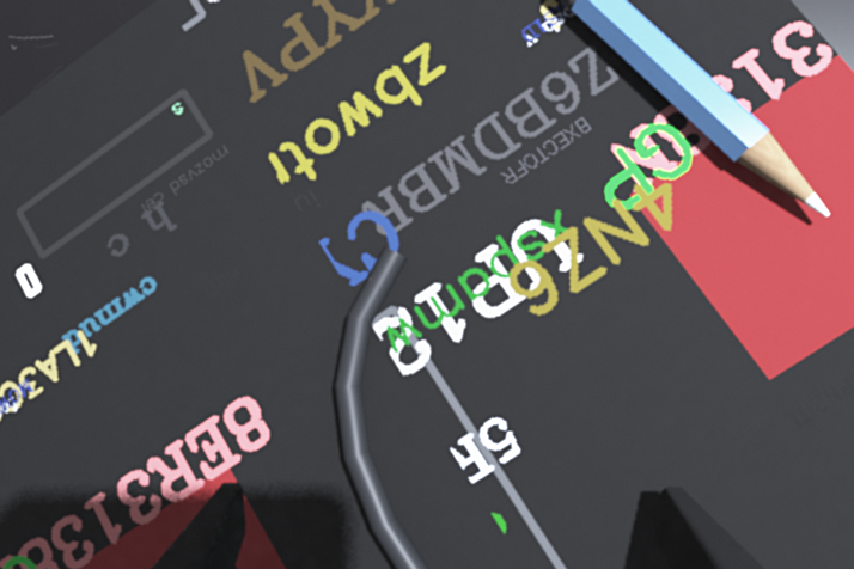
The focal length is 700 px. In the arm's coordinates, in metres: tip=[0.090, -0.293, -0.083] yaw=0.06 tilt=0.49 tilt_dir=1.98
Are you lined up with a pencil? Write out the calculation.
Pencil: pixel (694, 93)
Where the gripper would land: (458, 498)
Offset right in the image ≈ 0.056 m
Offset up in the image ≈ 0.096 m
Image right, in the arm's axes = (cos(yaw), sin(yaw)) = (cos(0.06), sin(0.06)) = (0.998, 0.060)
Image up, in the arm's axes = (-sin(yaw), cos(yaw)) = (-0.060, 0.998)
Move = offset right · image right + offset up · image up = 0.056 · (0.998, 0.060) + 0.096 · (-0.060, 0.998) = (0.050, 0.099) m
New position = tip + move = (0.090, -0.293) + (0.050, 0.099) = (0.140, -0.194) m
Distance to move = √(0.050² + 0.099²) = 0.111 m
Lined up (within 0.02 m)? 0.111 ≥ 0.02, so no
